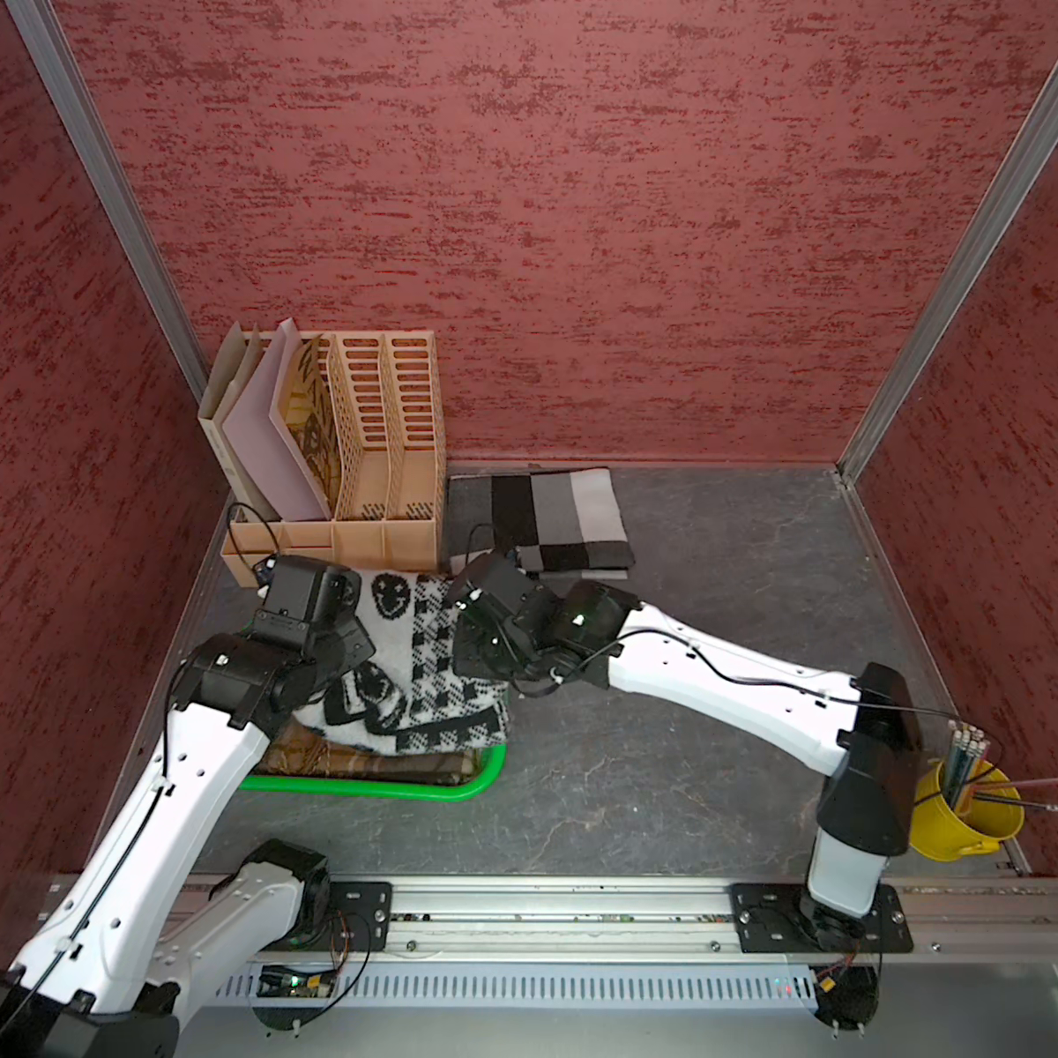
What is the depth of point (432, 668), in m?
0.769
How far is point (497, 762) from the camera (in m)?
0.781
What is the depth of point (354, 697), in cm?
68.6
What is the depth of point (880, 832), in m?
0.462
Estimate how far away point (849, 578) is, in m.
1.075
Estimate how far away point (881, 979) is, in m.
0.711
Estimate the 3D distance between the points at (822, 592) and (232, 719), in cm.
92.7
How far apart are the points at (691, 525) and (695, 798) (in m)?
0.474
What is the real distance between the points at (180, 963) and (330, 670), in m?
0.244
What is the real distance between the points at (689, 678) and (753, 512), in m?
0.754
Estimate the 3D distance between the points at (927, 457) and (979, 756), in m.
0.523
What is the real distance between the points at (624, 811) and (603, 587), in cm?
42.5
